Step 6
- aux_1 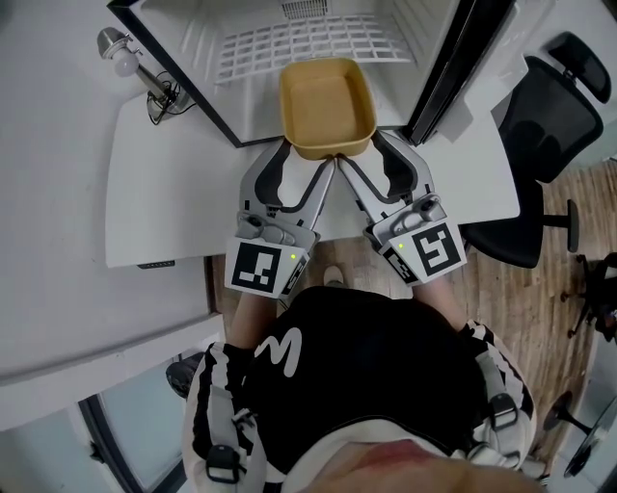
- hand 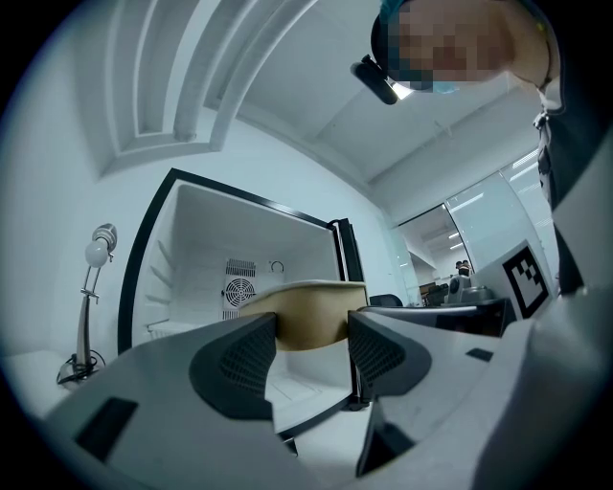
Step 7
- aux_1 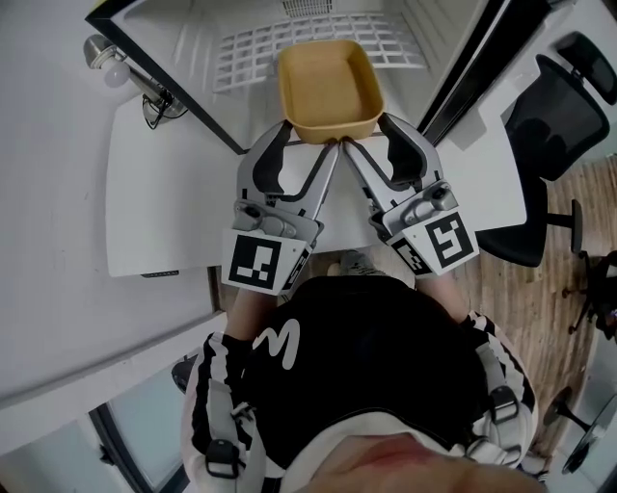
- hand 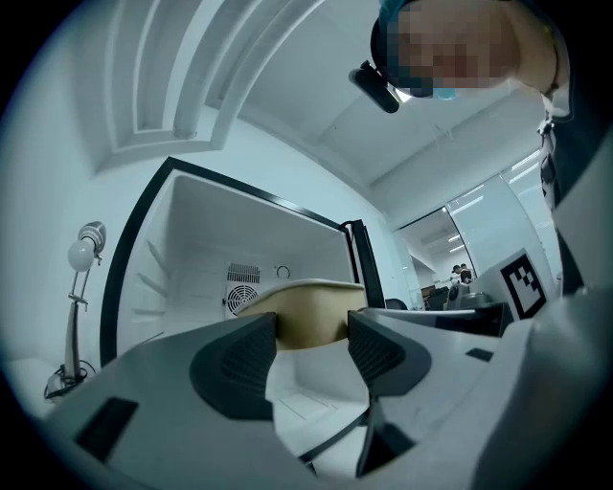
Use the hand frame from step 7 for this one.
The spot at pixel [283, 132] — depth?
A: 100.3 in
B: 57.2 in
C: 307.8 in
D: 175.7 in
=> B
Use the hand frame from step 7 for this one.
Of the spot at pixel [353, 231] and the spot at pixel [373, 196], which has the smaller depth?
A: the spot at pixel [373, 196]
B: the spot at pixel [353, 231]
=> B
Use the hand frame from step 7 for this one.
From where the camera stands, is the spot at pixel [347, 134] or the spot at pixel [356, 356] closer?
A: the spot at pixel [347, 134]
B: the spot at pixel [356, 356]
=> B
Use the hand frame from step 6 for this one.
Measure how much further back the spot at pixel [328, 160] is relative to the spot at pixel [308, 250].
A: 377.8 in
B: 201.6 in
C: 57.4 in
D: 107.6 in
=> C
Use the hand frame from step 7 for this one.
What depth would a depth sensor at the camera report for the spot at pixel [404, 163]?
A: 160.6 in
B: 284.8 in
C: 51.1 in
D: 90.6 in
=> D
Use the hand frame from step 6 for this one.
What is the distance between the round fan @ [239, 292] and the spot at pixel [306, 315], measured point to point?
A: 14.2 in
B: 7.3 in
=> A
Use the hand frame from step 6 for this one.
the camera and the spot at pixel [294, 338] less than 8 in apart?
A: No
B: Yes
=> B
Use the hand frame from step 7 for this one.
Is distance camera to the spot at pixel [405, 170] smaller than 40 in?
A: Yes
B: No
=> B
